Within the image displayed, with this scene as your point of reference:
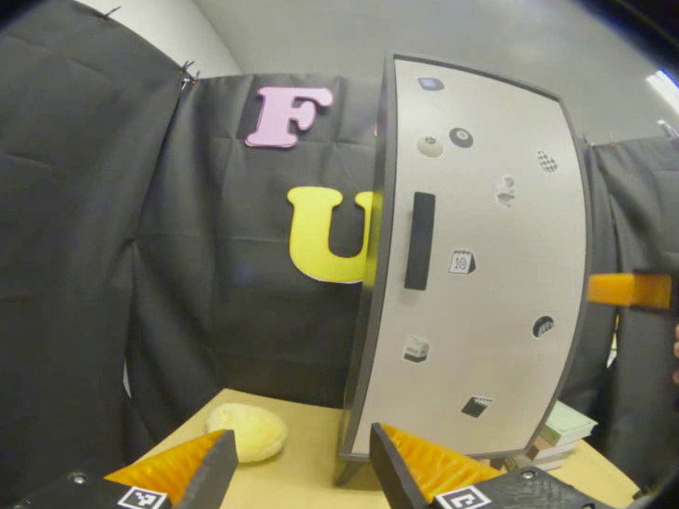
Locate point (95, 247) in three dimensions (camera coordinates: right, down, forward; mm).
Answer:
(-746, -49, 698)

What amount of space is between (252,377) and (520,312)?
815mm

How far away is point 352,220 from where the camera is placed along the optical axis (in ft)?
3.097

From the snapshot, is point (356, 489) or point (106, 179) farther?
point (106, 179)

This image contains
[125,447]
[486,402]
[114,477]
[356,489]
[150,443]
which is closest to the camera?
[114,477]

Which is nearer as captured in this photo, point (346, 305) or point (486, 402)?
point (486, 402)

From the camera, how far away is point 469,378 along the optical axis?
39.2cm

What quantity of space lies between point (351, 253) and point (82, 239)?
0.845 m

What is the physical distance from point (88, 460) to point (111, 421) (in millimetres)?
207

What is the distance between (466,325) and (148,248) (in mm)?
970

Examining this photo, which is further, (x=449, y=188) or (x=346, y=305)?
(x=346, y=305)

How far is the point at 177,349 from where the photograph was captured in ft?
2.737

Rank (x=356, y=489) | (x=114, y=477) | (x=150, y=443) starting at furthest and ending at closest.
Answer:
(x=150, y=443), (x=356, y=489), (x=114, y=477)

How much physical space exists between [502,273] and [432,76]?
403 millimetres

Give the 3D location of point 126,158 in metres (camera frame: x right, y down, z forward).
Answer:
(-0.729, -0.419, 0.809)

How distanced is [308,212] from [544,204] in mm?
697

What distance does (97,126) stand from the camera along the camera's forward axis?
66.7 centimetres

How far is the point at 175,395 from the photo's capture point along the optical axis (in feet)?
2.650

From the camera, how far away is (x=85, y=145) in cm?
63.3

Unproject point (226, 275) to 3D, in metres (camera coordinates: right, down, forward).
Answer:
(-0.356, 0.073, 0.890)

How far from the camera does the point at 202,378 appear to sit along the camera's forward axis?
83.9 cm

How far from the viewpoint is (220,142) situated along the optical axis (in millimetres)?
970

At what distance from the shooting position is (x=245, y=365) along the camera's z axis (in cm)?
86.1
